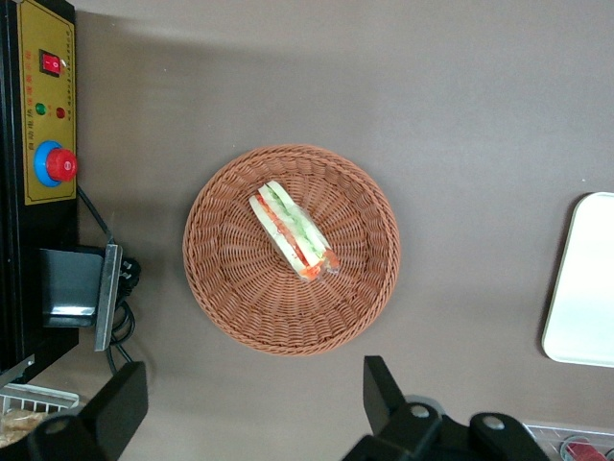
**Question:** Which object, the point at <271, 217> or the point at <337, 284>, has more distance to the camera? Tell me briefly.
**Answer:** My answer is the point at <337, 284>.

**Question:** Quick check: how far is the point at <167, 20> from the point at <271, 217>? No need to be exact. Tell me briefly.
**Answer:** My estimate is 0.30 m.

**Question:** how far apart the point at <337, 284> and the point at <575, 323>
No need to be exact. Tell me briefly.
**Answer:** Best guess: 0.37 m.

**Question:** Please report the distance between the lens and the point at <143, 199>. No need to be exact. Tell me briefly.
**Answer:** The depth is 0.54 m.

